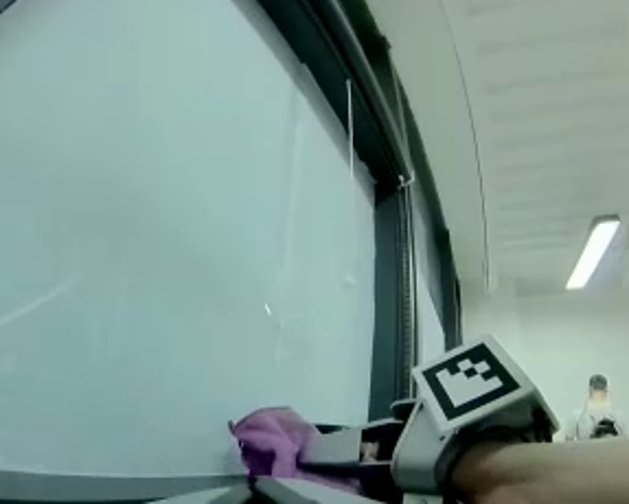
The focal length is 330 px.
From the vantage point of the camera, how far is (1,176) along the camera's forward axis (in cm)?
15.5

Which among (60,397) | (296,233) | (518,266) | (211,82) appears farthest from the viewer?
(518,266)

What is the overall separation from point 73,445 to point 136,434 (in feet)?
0.173

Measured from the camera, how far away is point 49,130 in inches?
7.54

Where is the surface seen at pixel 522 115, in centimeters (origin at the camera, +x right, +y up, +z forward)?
(119.6, 81.6, 181.6)

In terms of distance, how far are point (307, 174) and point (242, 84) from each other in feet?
0.595

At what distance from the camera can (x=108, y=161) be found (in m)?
0.234

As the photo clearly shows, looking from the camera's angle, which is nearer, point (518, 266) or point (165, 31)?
point (165, 31)

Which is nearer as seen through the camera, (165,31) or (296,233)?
(165,31)

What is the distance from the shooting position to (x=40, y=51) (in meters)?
0.192

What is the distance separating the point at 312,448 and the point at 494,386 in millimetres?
158

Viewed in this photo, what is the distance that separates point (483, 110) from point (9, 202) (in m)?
2.053

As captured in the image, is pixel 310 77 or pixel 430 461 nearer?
pixel 430 461

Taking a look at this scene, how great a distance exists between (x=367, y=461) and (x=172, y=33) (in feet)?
1.521

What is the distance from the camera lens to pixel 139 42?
0.289 meters

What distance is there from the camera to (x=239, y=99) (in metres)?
0.429

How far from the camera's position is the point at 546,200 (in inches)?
91.22

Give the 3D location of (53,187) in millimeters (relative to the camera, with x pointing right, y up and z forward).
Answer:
(-174, 54, 187)

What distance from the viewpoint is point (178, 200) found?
0.968 ft

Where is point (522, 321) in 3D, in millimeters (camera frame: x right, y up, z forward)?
(2060, -586, 3045)

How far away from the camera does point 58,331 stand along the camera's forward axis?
168 mm

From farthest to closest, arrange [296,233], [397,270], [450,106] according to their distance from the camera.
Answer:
[450,106], [397,270], [296,233]

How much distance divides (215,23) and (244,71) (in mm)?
78
